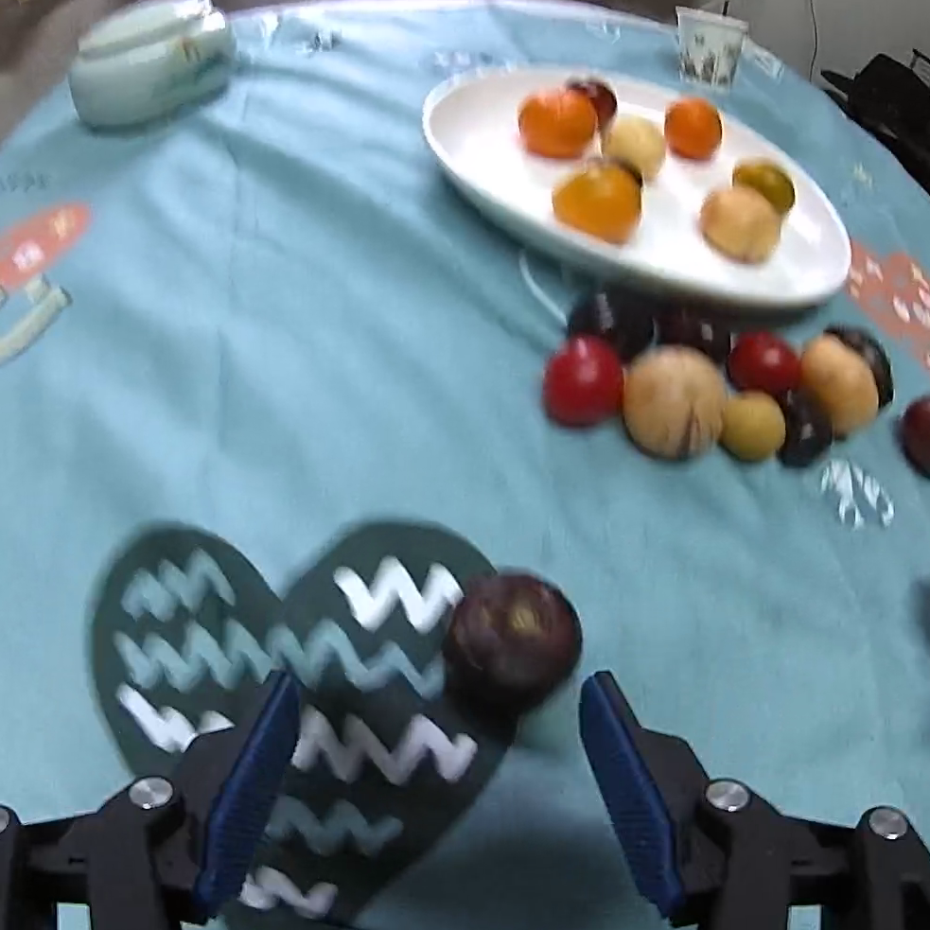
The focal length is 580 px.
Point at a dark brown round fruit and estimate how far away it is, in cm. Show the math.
Location: (513, 641)
Edges: (449, 622), (575, 666)
Size in pixels = √((575 - 449)² + (666 - 622)²) = 133 px
True size ≈ 3.5 cm
Distance from the camera = focal length × true size / size in pixels = 580 × 3.5 / 133 = 15.3 cm
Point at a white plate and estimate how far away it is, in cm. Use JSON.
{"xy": [471, 112], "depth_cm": 28.5}
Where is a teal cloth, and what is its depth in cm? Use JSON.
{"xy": [297, 342], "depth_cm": 21.9}
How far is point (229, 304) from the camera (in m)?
0.227
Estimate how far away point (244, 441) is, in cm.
19.7
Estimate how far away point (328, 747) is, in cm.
15.2
